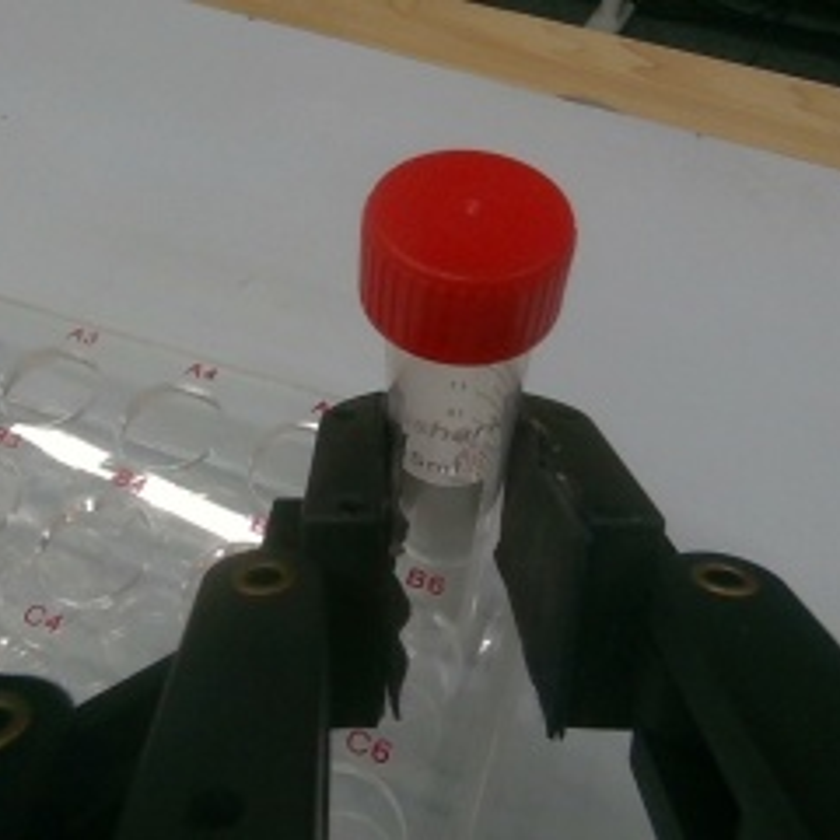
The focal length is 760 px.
Query: What would you say the width of the red cap is in inches?
Result: 0.6
Query: I want to know how far the red cap is from the camera. Report lengths in inches.
Result: 2.3
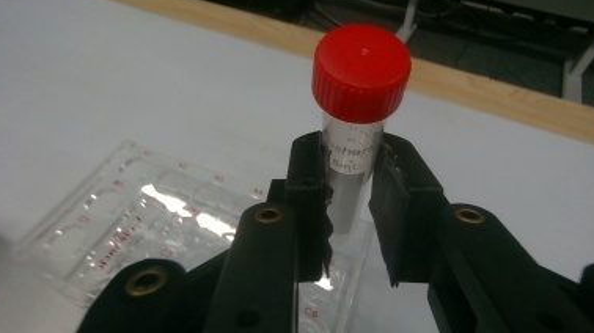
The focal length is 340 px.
Query: I want to know how far the red cap is from the camera. Report lengths in inches.
Result: 2.3
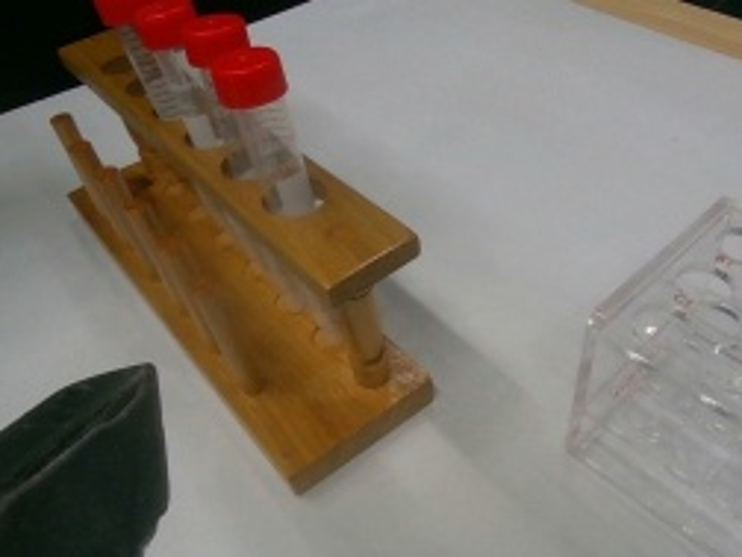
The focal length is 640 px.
Query: I want to know how far the wooden rack is from the camera. Report lengths in inches.
Result: 11.8
